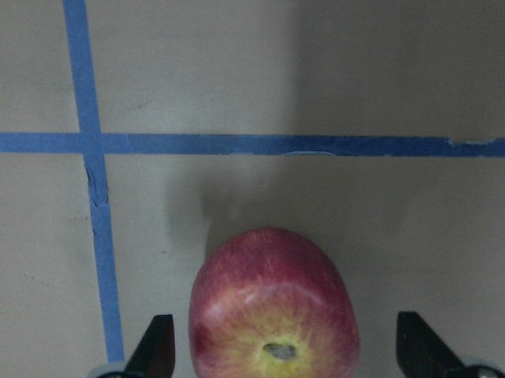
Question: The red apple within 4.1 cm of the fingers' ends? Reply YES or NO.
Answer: YES

